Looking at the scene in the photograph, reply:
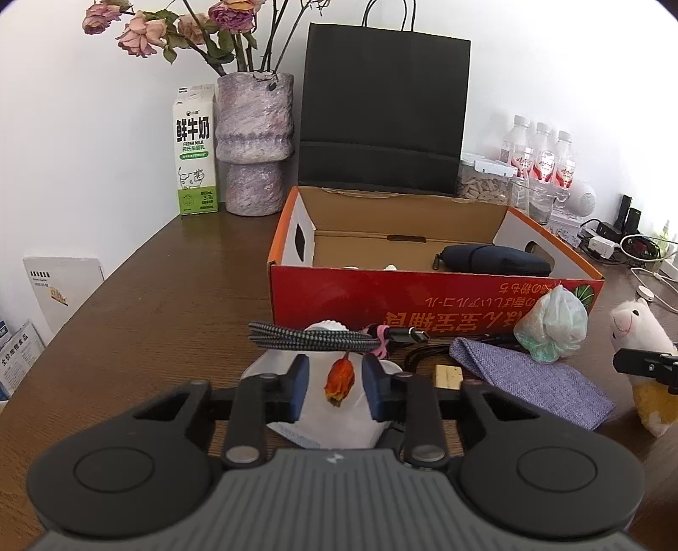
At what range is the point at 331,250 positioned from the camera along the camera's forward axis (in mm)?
406

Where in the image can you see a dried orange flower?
(339,377)

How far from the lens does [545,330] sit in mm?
206

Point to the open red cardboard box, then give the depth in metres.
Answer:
(423,296), 0.231 metres

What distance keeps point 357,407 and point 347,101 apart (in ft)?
1.394

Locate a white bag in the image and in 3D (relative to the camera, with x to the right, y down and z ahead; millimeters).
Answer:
(334,419), at (-1, 67, 147)

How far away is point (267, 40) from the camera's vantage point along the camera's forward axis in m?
0.433

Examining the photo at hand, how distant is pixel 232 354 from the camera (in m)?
0.237

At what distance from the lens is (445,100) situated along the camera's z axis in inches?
15.69

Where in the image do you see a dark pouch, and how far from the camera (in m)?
(491, 260), 0.303 m

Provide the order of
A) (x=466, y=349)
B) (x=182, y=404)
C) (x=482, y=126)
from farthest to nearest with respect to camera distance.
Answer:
(x=482, y=126) → (x=466, y=349) → (x=182, y=404)

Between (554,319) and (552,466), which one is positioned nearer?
(552,466)

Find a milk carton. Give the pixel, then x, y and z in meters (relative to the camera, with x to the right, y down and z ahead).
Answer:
[195,153], at (-0.236, -0.219, 0.460)

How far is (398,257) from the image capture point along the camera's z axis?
39.8cm

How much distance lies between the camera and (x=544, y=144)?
48.7 cm

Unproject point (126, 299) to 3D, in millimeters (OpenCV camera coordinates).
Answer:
(-226, 17, 286)

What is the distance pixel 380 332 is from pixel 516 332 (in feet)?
0.408

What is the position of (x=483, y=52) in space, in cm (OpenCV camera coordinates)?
(28.0, -44.0, 43.4)

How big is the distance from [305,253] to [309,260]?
0.063 ft

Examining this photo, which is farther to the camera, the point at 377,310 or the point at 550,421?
the point at 377,310

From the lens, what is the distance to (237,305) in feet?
0.963

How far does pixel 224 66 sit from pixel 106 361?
1.530ft
